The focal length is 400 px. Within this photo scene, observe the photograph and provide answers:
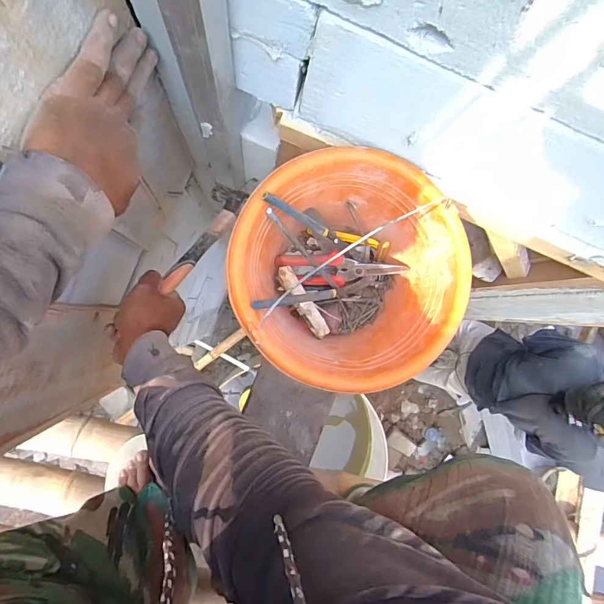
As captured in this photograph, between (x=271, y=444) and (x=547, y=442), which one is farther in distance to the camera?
(x=547, y=442)

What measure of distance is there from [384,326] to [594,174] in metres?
0.278

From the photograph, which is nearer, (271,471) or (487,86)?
(487,86)

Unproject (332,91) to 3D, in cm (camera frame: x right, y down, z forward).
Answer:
(2.8, -19.3, 36.3)

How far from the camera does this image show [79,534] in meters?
0.466

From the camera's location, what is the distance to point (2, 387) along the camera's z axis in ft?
1.345

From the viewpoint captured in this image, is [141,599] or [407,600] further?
[141,599]

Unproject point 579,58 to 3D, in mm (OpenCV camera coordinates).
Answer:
(169, -148, 240)

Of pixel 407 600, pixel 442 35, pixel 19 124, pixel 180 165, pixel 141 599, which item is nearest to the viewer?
pixel 407 600

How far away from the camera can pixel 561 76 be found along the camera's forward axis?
10.18 inches

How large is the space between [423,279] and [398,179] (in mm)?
128

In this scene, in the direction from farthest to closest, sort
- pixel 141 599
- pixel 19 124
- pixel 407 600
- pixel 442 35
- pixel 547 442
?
pixel 547 442 → pixel 141 599 → pixel 19 124 → pixel 442 35 → pixel 407 600

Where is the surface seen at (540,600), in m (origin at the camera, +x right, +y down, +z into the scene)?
(0.163, 0.204, 0.271)

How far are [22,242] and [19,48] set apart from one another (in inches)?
5.47

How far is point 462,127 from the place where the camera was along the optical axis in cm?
34.8

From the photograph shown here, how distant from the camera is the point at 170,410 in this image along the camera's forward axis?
41.7 cm

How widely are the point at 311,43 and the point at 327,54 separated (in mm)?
15

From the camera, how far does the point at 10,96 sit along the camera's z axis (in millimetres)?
275

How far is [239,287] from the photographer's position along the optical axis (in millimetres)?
405

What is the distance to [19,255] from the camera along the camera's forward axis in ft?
0.770

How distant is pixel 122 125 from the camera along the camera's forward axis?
356mm

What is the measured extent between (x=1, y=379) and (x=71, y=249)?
23.4cm

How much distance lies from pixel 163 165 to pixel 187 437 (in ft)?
1.317
